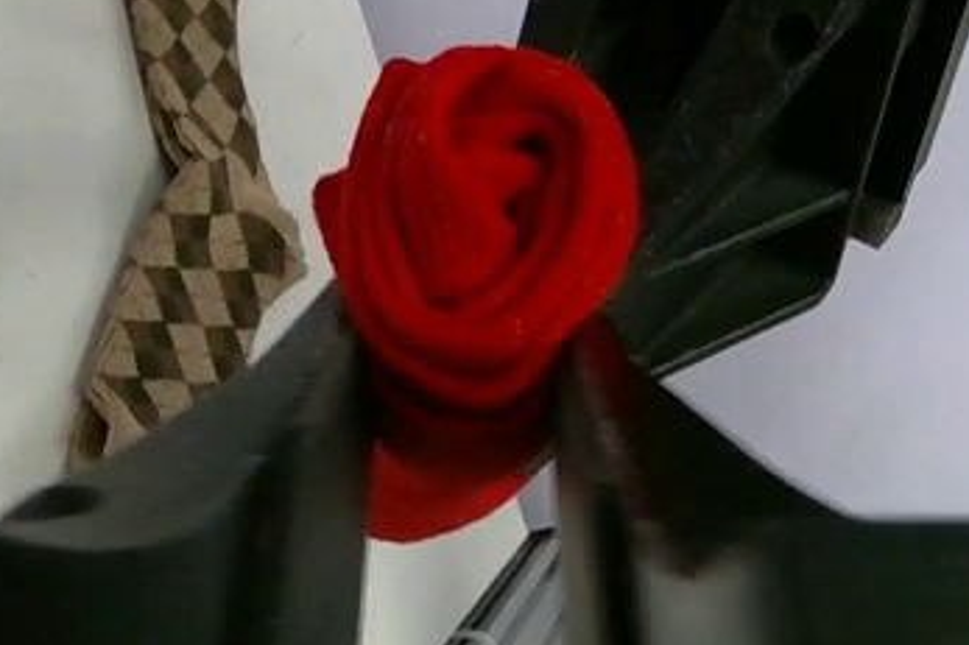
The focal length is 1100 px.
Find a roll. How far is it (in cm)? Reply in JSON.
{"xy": [476, 224], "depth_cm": 11.5}
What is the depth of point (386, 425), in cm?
12.4
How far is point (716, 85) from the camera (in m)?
0.169
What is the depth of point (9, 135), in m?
0.372
